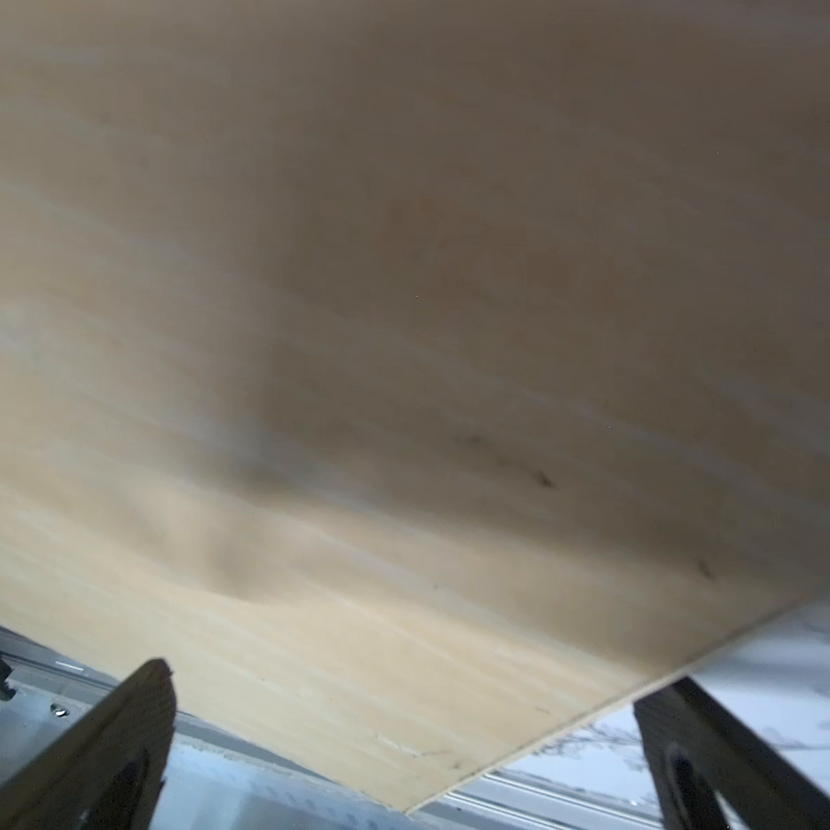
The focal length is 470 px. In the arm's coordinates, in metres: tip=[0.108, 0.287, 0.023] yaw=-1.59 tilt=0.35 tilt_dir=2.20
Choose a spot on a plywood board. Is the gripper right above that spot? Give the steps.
Plywood board: at (390, 358)
Going straight down, the gripper lands at: (409, 655)
Offset right in the picture ~ -0.003 m
Offset up in the picture ~ 0.068 m
Picture right, in the arm's axes = (cos(yaw), sin(yaw)) = (cos(-1.59), sin(-1.59)) = (-0.019, -1.000)
Picture up, in the arm's axes = (-sin(yaw), cos(yaw)) = (1.000, -0.019)
Move = offset right * picture right + offset up * picture up = -0.003 * (-0.019, -1.000) + 0.068 * (1.000, -0.019) = (0.068, 0.002) m
Goal = tip + move = (0.108, 0.287) + (0.068, 0.002) = (0.176, 0.289) m
Length of the move = sqrt(0.068**2 + 0.002**2) = 0.068 m
Lined up (within 0.02 m)? 0.068 >= 0.02, so no
